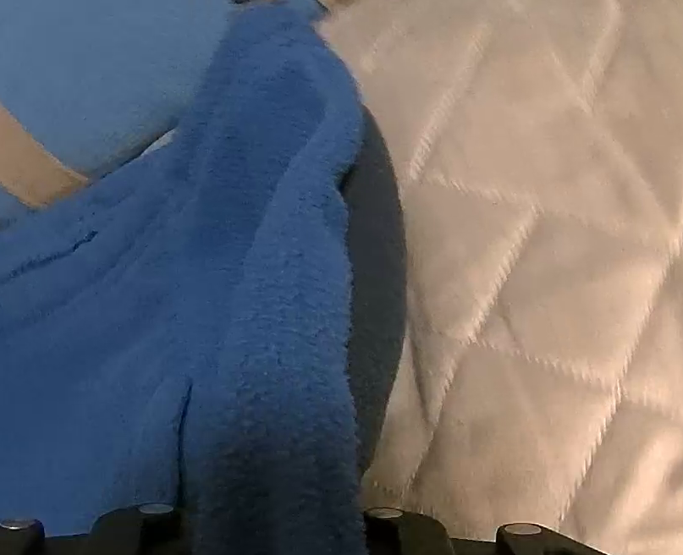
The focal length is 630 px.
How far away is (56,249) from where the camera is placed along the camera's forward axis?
24.5cm

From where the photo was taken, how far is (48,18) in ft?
0.947

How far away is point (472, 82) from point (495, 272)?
0.258 ft

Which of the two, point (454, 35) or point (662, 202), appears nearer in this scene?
point (662, 202)

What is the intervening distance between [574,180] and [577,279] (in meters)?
0.034

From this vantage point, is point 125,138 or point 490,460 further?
point 125,138

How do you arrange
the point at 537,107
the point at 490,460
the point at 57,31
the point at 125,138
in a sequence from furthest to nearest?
the point at 125,138 → the point at 57,31 → the point at 537,107 → the point at 490,460

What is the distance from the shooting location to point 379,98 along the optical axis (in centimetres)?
23.2

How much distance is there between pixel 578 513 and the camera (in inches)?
5.15

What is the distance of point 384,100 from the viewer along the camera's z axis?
0.230 meters

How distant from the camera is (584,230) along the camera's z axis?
0.169 m

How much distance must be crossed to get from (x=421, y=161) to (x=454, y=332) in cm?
6.4

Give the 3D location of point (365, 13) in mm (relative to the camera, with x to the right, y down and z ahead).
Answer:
(13, -124, 281)

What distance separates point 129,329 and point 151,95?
0.163 meters

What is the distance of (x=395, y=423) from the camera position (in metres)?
0.171

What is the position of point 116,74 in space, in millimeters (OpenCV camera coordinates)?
(-117, -111, 313)

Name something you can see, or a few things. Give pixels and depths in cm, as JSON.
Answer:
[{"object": "cream quilt", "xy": [658, 250], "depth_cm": 15.5}]

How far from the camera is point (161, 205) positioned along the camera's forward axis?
0.734 feet
